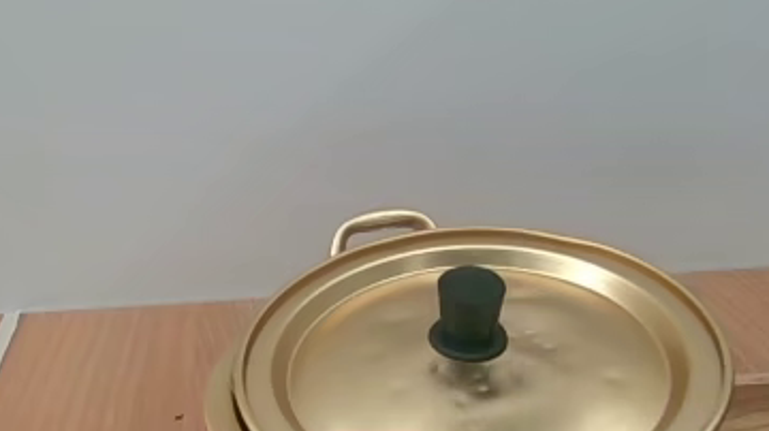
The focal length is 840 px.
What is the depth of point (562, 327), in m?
0.303
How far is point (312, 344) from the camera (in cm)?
30.9
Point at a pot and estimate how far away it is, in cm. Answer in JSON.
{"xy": [473, 404], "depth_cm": 26.4}
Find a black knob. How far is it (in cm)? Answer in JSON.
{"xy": [468, 336], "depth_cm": 27.9}
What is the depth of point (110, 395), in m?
0.410
